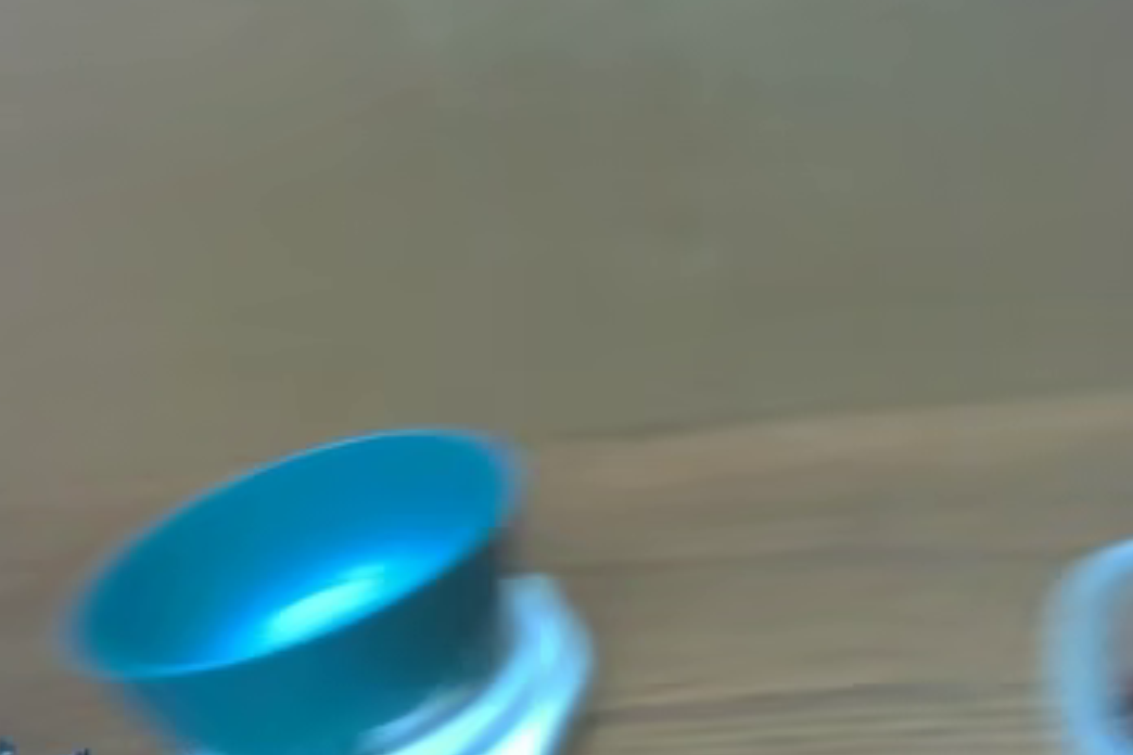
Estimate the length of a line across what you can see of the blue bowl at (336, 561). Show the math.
Actual size ~ 15.1 cm
Opposite edges: (148, 714), (513, 470)
Size in pixels = sqrt((513 - 148)**2 + (714 - 470)**2) = 439 px
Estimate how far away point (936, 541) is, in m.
0.485
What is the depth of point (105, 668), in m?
0.341
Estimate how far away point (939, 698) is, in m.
0.390
